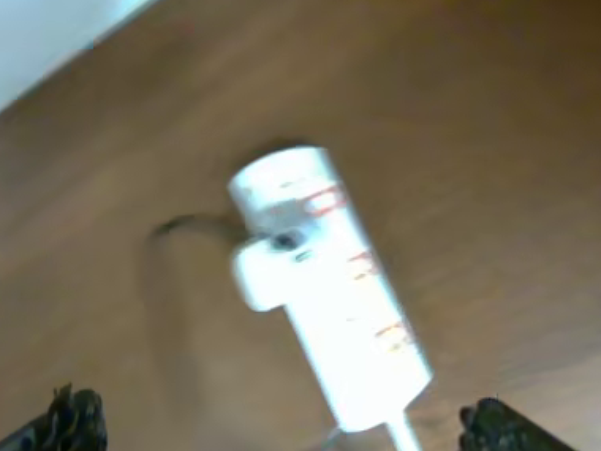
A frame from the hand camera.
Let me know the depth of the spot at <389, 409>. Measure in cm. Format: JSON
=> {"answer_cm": 35.6}
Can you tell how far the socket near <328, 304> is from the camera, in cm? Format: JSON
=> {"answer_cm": 36.8}
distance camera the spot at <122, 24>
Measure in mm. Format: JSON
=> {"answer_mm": 474}
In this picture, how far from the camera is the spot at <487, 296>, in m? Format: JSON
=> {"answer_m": 0.366}
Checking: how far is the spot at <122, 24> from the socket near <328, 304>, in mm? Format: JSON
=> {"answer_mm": 324}
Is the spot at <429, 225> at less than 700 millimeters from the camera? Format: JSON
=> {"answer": true}
